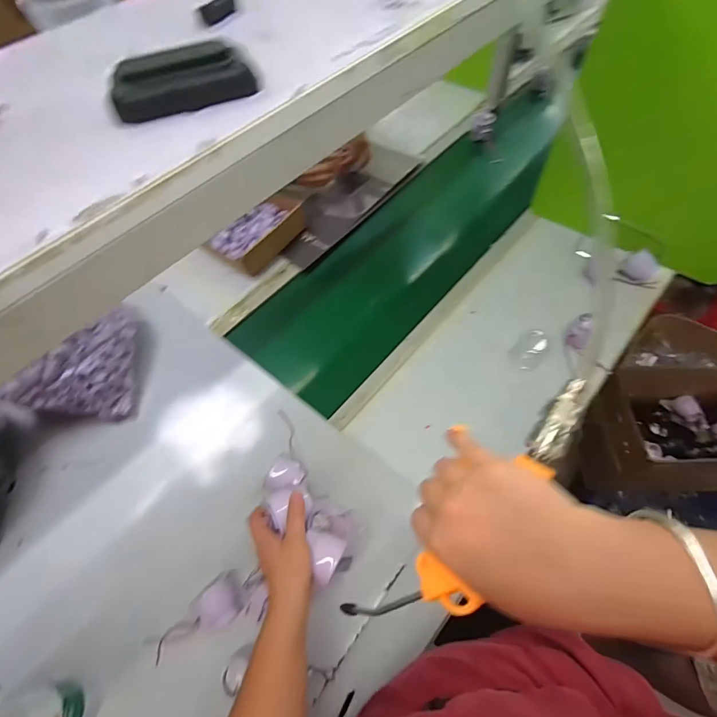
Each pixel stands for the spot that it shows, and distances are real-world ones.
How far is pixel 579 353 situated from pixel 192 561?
75.6 centimetres

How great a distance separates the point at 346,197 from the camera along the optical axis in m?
0.973

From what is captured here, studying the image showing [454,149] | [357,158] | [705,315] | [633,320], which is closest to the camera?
[633,320]

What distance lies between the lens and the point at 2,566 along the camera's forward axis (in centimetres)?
57.9

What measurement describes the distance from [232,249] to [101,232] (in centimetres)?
65.7

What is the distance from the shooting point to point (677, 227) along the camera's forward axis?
0.934 m

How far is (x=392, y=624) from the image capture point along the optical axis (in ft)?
1.726

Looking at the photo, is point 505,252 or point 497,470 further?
point 505,252

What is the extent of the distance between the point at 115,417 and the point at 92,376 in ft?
0.265

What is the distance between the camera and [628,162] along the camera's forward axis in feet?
3.280

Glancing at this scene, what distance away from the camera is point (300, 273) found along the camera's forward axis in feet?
2.894

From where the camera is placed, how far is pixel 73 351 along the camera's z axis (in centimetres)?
65.6

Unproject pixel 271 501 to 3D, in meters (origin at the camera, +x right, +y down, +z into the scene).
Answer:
(-0.111, 0.182, 0.483)

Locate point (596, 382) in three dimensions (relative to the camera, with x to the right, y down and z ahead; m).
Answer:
(0.445, 0.045, 0.708)

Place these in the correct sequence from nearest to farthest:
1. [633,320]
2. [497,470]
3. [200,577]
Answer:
1. [497,470]
2. [200,577]
3. [633,320]

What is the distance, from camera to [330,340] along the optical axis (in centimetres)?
82.6

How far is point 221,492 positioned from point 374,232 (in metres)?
0.676

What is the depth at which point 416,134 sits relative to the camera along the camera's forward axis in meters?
1.066

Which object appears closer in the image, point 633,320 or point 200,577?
point 200,577

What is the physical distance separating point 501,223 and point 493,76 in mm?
477

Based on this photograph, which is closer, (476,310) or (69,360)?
(69,360)

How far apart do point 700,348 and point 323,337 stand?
1289 millimetres

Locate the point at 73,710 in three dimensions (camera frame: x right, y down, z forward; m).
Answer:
(-0.333, 0.412, 0.443)
